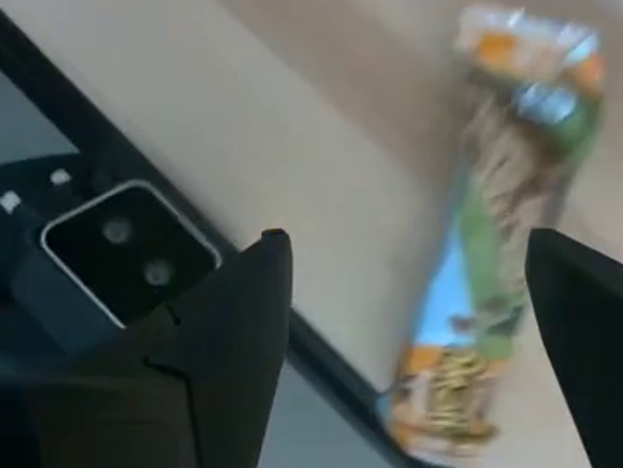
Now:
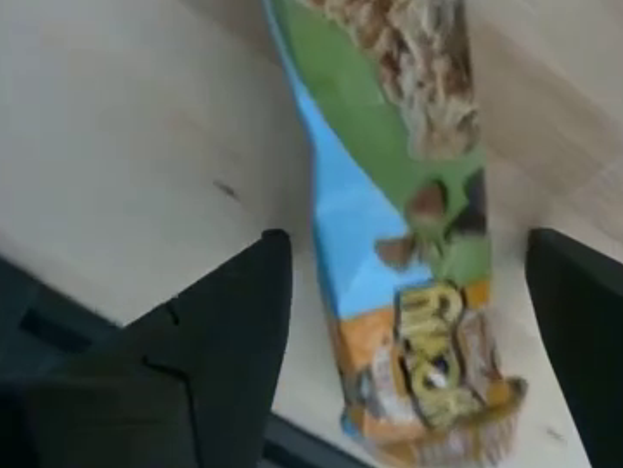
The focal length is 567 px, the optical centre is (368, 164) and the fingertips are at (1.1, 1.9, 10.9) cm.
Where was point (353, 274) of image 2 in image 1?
[431, 324]
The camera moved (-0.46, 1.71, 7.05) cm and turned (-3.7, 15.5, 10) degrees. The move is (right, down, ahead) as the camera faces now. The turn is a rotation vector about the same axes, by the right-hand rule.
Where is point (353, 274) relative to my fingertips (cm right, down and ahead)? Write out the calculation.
Same point in image 1: (431, 324)
Lens distortion: too large to triangulate
Estimated depth ≈ 9.1 cm
Right of the camera = (x - centre x) * depth / focal length = (353 - 368) * 9.1 / 567 = -0.2 cm
Down from the camera = (y - centre y) * depth / focal length = (274 - 164) * 9.1 / 567 = 1.8 cm
From the fingertips = (right, down, depth) - fingertips = (-0.2, 1.8, 9.1) - (1.1, 1.9, 10.9) = (-1.3, -0.1, -1.8) cm
Between the fingers? yes
